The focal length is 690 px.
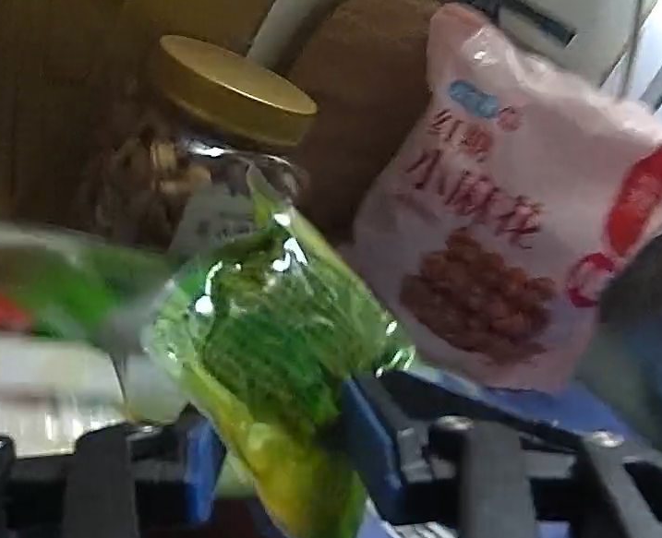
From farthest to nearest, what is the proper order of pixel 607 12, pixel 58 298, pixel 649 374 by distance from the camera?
pixel 649 374 > pixel 607 12 > pixel 58 298

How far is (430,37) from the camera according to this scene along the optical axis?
430 mm

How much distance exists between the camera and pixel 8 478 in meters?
0.087

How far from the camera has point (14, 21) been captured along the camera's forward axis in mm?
295

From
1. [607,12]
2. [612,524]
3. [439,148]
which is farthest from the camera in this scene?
[607,12]

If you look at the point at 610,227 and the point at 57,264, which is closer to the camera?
the point at 57,264

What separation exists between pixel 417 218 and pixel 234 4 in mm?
188

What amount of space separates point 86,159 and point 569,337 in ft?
1.186

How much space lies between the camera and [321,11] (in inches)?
15.80

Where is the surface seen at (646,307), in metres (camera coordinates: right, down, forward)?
(0.336, 0.044, 0.678)

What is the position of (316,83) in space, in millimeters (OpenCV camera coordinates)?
(-9, -116, 419)

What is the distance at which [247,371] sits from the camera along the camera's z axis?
0.481ft

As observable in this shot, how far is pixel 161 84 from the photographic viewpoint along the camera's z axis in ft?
1.020

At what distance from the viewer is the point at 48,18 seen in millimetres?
306

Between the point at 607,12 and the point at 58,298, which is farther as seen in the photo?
the point at 607,12

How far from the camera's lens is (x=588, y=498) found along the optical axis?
8.6cm

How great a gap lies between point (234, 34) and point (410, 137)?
5.65 inches

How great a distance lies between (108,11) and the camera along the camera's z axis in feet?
1.057

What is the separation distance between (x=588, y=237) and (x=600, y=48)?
0.254 metres

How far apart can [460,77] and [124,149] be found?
22.3 cm

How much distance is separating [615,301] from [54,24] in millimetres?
617

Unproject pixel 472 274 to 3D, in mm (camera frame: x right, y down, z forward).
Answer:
(96, 4, 463)

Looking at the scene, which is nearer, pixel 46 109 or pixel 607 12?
pixel 46 109
